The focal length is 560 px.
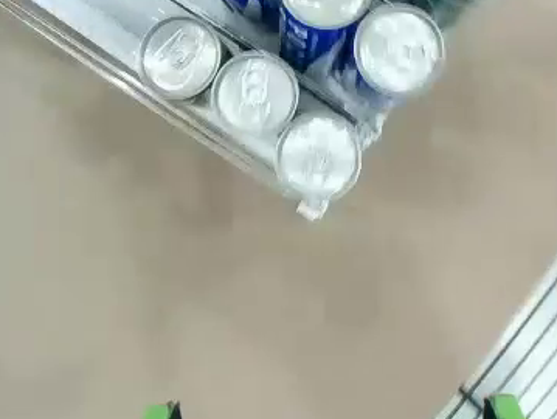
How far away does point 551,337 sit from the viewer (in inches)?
23.45

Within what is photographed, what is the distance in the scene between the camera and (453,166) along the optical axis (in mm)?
447

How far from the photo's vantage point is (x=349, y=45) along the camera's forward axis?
1.062 ft

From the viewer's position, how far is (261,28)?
16.59 inches

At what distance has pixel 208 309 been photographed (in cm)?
47.9

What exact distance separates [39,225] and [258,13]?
27.5 centimetres

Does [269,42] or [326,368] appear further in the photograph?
[326,368]

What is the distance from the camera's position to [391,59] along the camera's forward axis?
30.1 cm

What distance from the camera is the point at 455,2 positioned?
0.310 meters

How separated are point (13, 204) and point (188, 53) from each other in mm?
257

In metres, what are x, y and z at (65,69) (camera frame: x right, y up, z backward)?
(-0.187, 0.123, -0.457)

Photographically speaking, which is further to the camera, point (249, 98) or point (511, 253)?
point (511, 253)

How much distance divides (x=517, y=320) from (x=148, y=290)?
41.3cm

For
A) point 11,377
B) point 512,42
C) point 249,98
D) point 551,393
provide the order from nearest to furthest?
point 249,98 → point 512,42 → point 11,377 → point 551,393

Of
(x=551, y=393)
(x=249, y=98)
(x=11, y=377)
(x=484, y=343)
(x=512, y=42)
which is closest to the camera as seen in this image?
(x=249, y=98)

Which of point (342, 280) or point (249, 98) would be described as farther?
point (342, 280)

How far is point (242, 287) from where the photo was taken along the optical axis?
47.4 cm

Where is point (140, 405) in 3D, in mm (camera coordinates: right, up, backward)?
(-134, -183, -497)

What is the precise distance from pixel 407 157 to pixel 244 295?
0.180 m

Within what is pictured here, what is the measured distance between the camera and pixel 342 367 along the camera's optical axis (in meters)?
0.478

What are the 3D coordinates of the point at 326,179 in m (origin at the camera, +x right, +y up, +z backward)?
(0.028, 0.018, -0.331)

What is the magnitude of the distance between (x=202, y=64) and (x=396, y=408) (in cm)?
34.5

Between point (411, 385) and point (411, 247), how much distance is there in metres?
0.128
